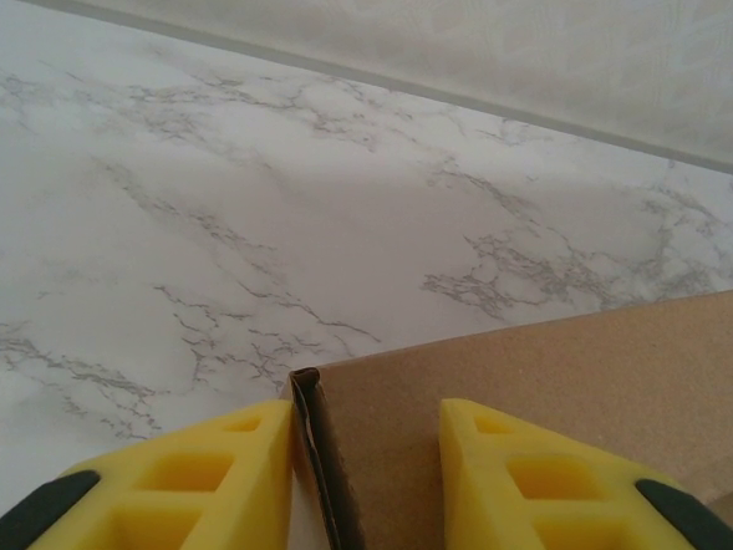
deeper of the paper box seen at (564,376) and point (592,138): Point (592,138)
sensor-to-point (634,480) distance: 0.06 m
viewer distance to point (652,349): 0.14 m
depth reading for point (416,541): 0.09 m
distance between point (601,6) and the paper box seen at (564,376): 0.35 m
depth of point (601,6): 0.36 m
